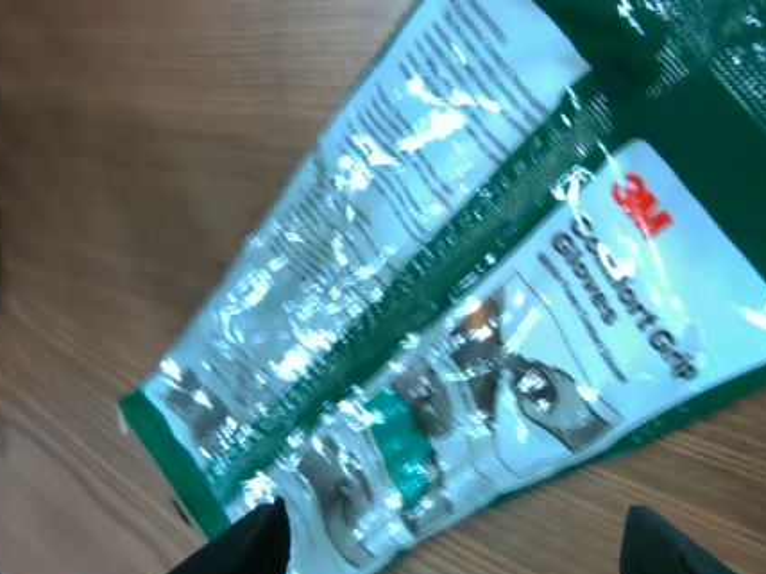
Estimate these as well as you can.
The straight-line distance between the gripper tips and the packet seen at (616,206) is 0.09 metres.
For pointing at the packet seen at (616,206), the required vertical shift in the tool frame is up.
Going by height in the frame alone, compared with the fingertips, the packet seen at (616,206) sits higher.
